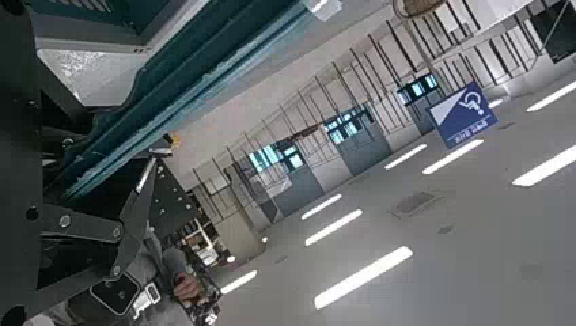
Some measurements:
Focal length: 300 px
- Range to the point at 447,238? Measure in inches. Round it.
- Approx. 131 inches
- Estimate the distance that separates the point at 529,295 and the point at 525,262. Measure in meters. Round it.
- Approx. 0.37 meters
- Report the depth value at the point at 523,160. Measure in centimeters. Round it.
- Approx. 388 centimeters
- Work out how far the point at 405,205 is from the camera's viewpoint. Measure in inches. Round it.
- Approx. 187 inches
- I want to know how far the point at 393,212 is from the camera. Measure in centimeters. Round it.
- Approx. 480 centimeters
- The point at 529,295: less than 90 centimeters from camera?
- No
